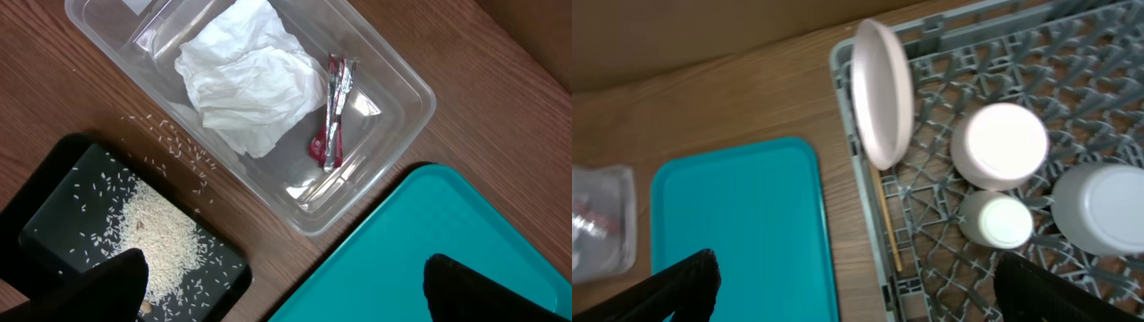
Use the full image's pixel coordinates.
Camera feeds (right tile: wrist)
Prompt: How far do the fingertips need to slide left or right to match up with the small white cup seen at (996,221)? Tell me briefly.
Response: Probably 15.7 centimeters to the right.

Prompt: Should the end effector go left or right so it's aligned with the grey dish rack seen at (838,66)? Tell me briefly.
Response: Going by the photo, left.

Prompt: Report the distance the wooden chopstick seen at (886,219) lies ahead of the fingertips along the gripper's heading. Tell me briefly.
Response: The wooden chopstick seen at (886,219): 27.4 centimeters.

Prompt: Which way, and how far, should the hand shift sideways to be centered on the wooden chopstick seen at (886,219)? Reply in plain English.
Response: For the wooden chopstick seen at (886,219): 4.4 centimeters to the right.

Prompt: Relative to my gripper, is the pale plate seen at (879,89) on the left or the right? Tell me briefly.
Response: Should be right.

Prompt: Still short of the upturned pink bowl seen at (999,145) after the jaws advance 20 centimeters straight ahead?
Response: yes

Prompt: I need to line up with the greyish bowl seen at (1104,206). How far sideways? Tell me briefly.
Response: Approximately 28.1 centimeters to the right.

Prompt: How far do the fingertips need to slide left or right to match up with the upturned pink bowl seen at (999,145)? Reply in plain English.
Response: 17.7 centimeters to the right to line up with the upturned pink bowl seen at (999,145).

